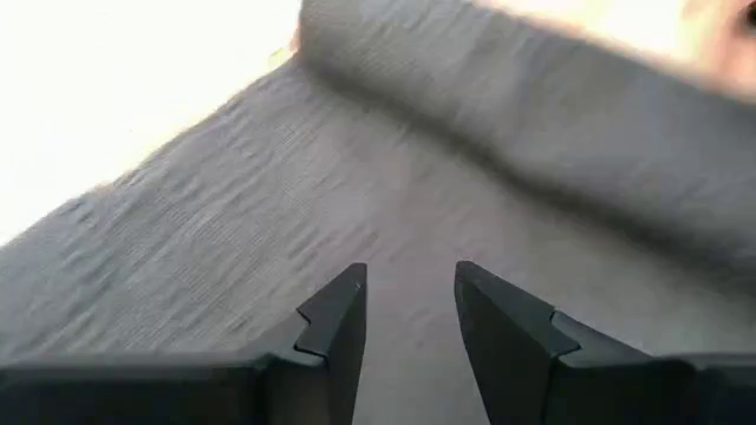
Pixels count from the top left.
[INFO] jaw alignment to the textured weave near [313, 182]: 0.040 meters to the left, 0.012 meters up
[INFO] the textured weave near [313, 182] approach-axis distance ahead of gripper: 0.065 meters
